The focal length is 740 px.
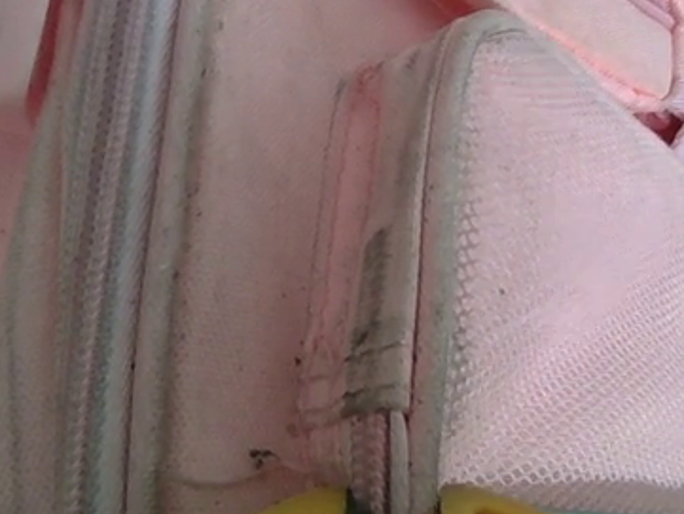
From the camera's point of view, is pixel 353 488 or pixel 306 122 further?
pixel 306 122

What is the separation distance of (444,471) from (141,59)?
6.7cm

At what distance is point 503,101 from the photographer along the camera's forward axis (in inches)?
4.37

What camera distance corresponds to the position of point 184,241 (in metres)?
0.102

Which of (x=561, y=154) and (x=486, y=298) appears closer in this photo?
(x=486, y=298)

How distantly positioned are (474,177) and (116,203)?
4.9 cm

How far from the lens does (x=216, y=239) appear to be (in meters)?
0.106

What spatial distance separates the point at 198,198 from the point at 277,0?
0.036m

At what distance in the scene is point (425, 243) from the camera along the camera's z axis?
0.096 metres

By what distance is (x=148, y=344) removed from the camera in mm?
98

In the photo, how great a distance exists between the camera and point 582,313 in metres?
0.118

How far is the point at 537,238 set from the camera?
0.112m

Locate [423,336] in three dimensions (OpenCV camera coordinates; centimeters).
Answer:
(1.0, 1.0, 9.1)

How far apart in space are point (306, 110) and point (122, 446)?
0.057 metres

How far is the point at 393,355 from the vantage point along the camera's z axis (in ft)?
0.297

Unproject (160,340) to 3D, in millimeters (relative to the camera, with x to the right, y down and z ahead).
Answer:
(-24, 11, 98)

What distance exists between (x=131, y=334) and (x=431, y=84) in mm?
54

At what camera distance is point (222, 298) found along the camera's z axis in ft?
0.343

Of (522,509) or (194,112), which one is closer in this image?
(522,509)

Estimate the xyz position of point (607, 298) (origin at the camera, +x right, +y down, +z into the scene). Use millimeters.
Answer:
(46, 7, 124)
